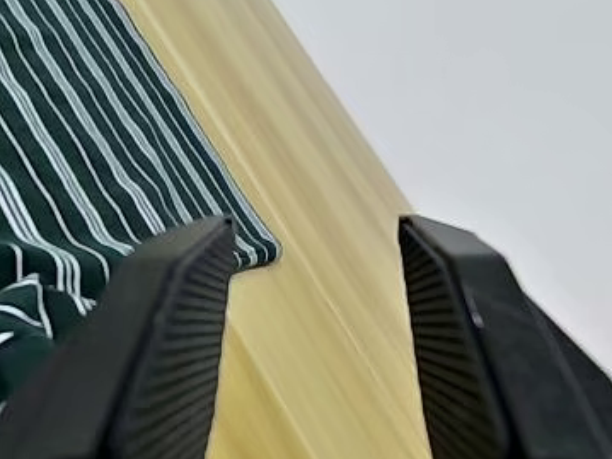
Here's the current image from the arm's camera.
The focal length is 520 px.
Estimate the camera's range to the spot at (565, 70). (in metres) Answer in a sentence.

It's roughly 0.585 meters from the lens.

Estimate the real-world distance between the spot at (193, 162) and the spot at (445, 0). (in metres) Answer in a sentence.

My estimate is 0.419 meters.

Can you tell how far the spot at (256, 123) is from the camera? (in metres) Tell me briefly.

Depth: 0.460 meters.

